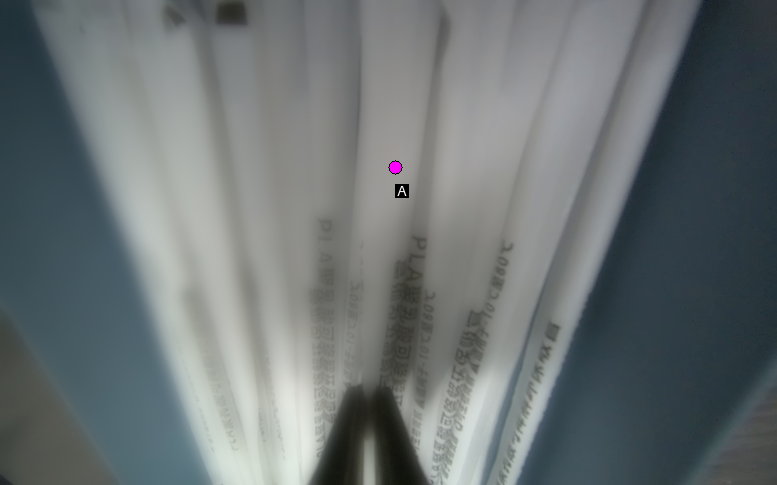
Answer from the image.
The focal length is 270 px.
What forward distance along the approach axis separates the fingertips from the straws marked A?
approximately 0.7 cm
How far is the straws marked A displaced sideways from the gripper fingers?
right 0.4 cm
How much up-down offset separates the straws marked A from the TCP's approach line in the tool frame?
up 7.3 cm
